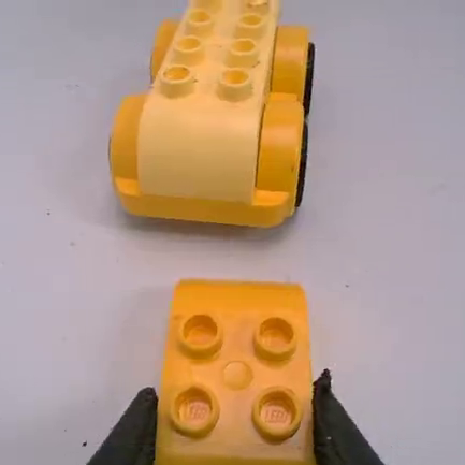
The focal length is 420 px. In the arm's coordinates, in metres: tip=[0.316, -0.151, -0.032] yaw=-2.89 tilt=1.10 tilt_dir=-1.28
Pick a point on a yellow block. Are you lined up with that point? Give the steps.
Yellow block: at (238, 372)
Spot straight below the gripper: (234, 413)
Error right in the image ~ 0.001 m
Error up in the image ~ 0.005 m
Image right, in the arm's axes = (cos(yaw), sin(yaw)) = (cos(-2.89), sin(-2.89)) = (-0.969, -0.249)
Image up, in the arm's axes = (-sin(yaw), cos(yaw)) = (0.249, -0.969)
Move = error right * image right + error up * image up = 0.001 * (-0.969, -0.249) + 0.005 * (0.249, -0.969) = (0.000, -0.005) m
Target = tip + move = (0.316, -0.151) + (0.000, -0.005) = (0.316, -0.156) m
Distance to move = sqrt(0.000**2 + (-0.005)**2) = 0.005 m
Lined up (within 0.02 m)? 0.005 < 0.02, so yes
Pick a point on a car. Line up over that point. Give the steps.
Car: at (199, 145)
Spot straight below the gripper: (234, 413)
Error right in the image ~ -0.007 m
Error up in the image ~ 0.061 m
Image right, in the arm's axes = (cos(yaw), sin(yaw)) = (cos(-2.89), sin(-2.89)) = (-0.969, -0.249)
Image up, in the arm's axes = (-sin(yaw), cos(yaw)) = (0.249, -0.969)
Move = error right * image right + error up * image up = -0.007 * (-0.969, -0.249) + 0.061 * (0.249, -0.969) = (0.022, -0.057) m
Target = tip + move = (0.316, -0.151) + (0.022, -0.057) = (0.338, -0.208) m
Distance to move = sqrt(0.022**2 + (-0.057)**2) = 0.061 m
Lined up before the move (within 0.02 m)? 0.061 >= 0.02, so no
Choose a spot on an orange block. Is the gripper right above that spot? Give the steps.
Orange block: at (238, 339)
Spot straight below the gripper: (234, 413)
Error right in the image ~ 0.002 m
Error up in the image ~ 0.012 m
Image right, in the arm's axes = (cos(yaw), sin(yaw)) = (cos(-2.89), sin(-2.89)) = (-0.969, -0.249)
Image up, in the arm's axes = (-sin(yaw), cos(yaw)) = (0.249, -0.969)
Move = error right * image right + error up * image up = 0.002 * (-0.969, -0.249) + 0.012 * (0.249, -0.969) = (0.001, -0.012) m
Target = tip + move = (0.316, -0.151) + (0.001, -0.012) = (0.317, -0.163) m
Distance to move = sqrt(0.001**2 + (-0.012)**2) = 0.012 m
Lined up (within 0.02 m)? 0.012 < 0.02, so yes
